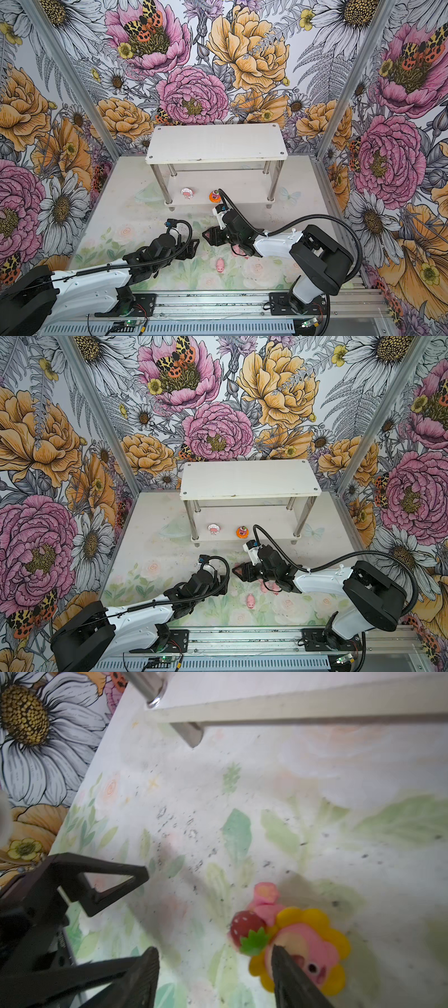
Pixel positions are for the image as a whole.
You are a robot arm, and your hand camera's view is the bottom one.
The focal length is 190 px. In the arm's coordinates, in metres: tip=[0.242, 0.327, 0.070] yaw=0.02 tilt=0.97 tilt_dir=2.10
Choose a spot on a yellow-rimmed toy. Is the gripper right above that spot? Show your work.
Yellow-rimmed toy: at (320, 945)
Where the gripper would land: (232, 952)
Error right in the picture: about 0.045 m
Error up in the picture: about 0.004 m
Picture right, in the arm's axes = (cos(yaw), sin(yaw)) = (cos(0.02), sin(0.02)) = (1.000, 0.020)
Picture up, in the arm's axes = (-sin(yaw), cos(yaw)) = (-0.020, 1.000)
Move = error right * picture right + error up * picture up = 0.045 * (1.000, 0.020) + 0.004 * (-0.020, 1.000) = (0.045, 0.005) m
Target = tip + move = (0.242, 0.327) + (0.045, 0.005) = (0.287, 0.332) m
Distance to move = sqrt(0.045^2 + 0.005^2) = 0.045 m
Lined up (within 0.02 m)? 0.045 >= 0.02, so no
